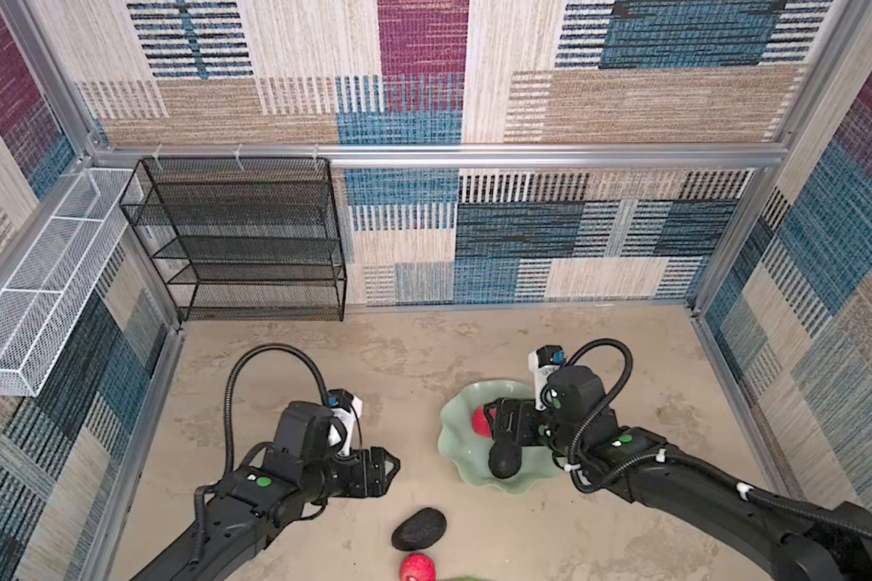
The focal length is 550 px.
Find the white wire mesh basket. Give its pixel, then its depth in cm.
(15, 351), 71.4 cm
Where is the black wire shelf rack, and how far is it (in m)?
(229, 239), 1.122 m
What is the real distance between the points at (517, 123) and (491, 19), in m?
0.18
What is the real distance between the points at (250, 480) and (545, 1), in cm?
77.3
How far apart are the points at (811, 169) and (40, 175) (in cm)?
124.1
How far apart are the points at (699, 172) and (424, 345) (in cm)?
62.4
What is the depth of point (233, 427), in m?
0.69
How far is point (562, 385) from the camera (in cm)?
68.0
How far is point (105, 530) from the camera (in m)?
0.98
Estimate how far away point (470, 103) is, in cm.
91.5
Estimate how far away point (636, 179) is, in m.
1.04
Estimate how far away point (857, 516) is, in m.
0.46
